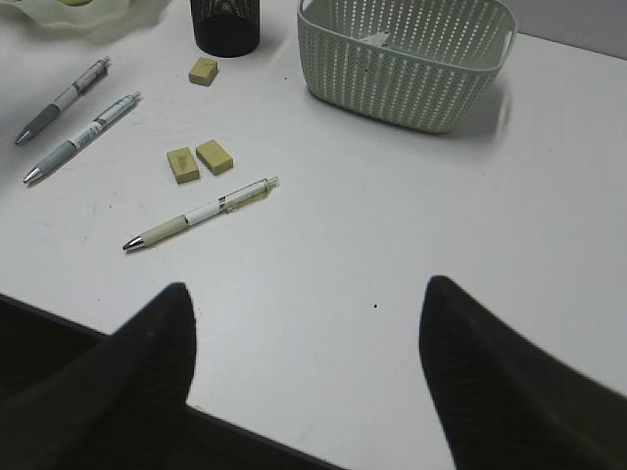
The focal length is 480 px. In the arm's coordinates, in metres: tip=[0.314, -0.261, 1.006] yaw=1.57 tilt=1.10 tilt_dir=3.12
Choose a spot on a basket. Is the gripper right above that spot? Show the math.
Basket: pixel (407, 64)
Spot straight below the gripper: below the image
Error right in the image ≈ 0.100 m
Error up in the image ≈ 0.326 m
Image right, in the arm's axes = (cos(yaw), sin(yaw)) = (cos(1.57), sin(1.57)) = (0.001, 1.000)
Image up, in the arm's axes = (-sin(yaw), cos(yaw)) = (-1.000, 0.001)
Move = error right × image right + error up × image up = 0.100 × (0.001, 1.000) + 0.326 × (-1.000, 0.001) = (-0.326, 0.100) m
New position = tip + move = (0.314, -0.261) + (-0.326, 0.100) = (-0.012, -0.161) m
Length of the move = √((-0.326)² + 0.100²) = 0.341 m
Lined up (within 0.02 m)? 0.341 ≥ 0.02, so no
